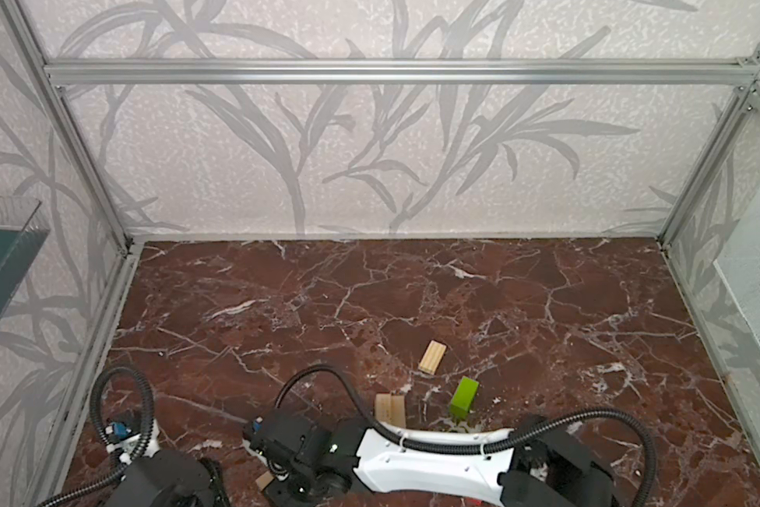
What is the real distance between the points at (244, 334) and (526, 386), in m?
0.53
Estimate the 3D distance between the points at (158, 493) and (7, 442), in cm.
58.6
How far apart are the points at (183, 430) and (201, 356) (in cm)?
14.6
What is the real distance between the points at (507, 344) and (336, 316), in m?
0.33
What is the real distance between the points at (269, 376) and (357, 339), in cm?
17.7
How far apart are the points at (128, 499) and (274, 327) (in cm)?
62.5
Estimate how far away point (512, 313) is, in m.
1.12
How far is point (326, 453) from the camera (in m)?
0.65
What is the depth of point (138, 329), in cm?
109.3
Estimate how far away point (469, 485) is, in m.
0.55
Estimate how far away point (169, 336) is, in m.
1.09
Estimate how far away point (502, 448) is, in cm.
53.6
